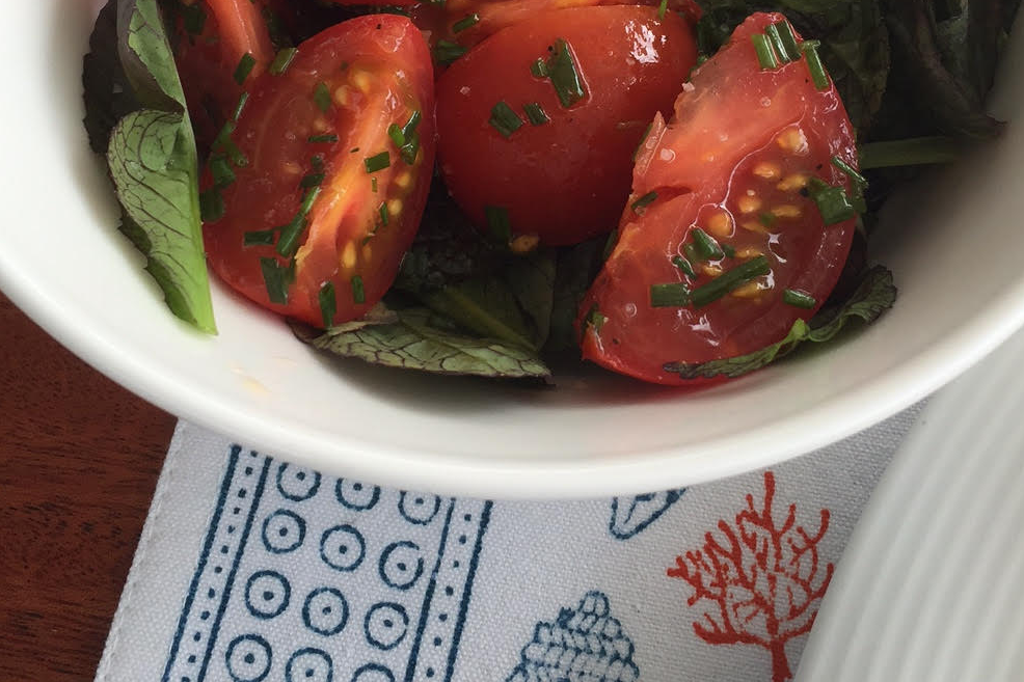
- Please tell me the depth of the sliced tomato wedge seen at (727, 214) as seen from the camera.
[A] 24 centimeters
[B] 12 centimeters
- [A] 24 centimeters
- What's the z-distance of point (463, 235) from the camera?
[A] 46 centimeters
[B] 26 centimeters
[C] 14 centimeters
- [B] 26 centimeters
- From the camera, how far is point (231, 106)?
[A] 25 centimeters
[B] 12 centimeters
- [A] 25 centimeters
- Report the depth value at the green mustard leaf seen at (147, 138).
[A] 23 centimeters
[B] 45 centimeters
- [A] 23 centimeters
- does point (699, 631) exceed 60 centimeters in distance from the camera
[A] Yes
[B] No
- [B] No
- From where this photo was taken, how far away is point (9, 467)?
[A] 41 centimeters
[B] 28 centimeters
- [B] 28 centimeters
